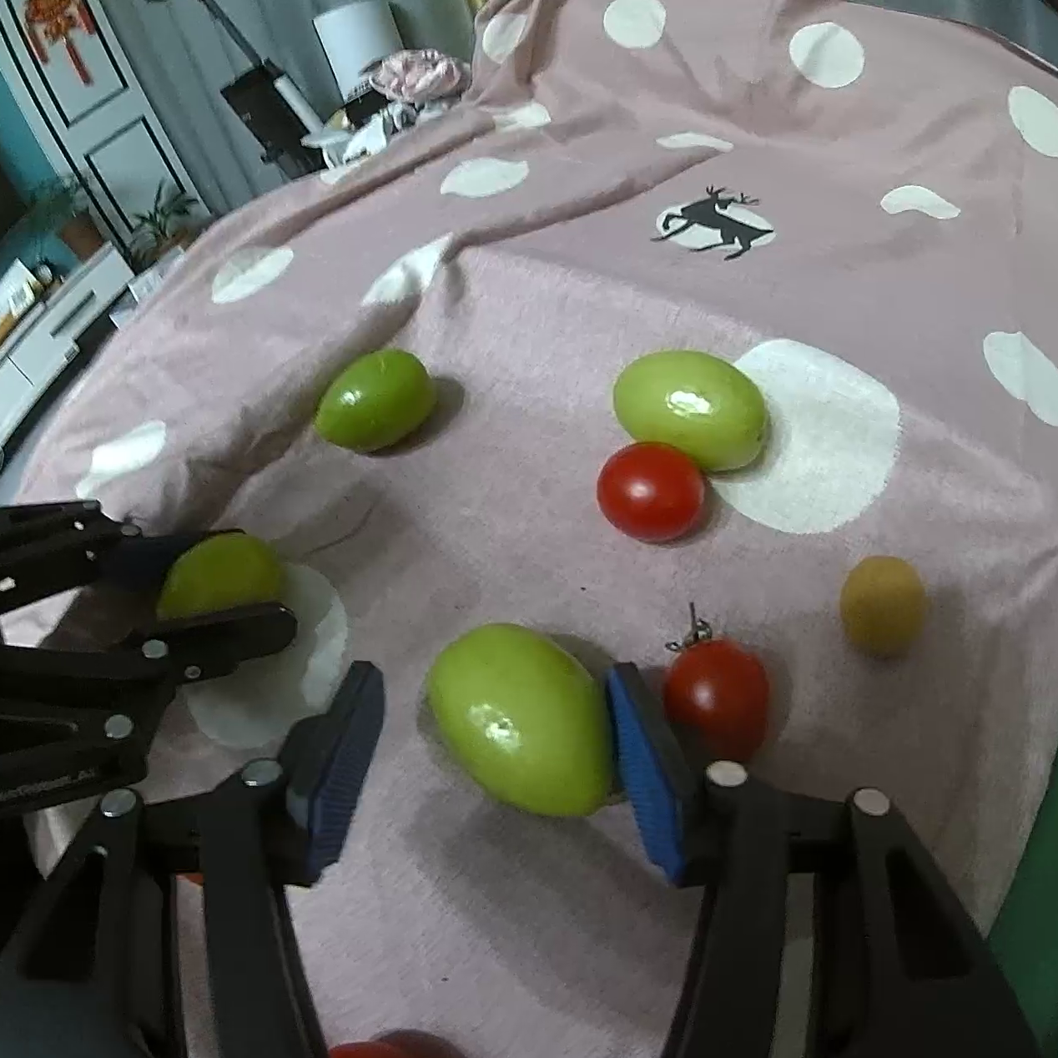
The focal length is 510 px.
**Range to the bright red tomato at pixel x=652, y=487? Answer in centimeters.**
13.6 centimeters

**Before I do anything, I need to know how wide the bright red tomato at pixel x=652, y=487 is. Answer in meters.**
0.031 meters

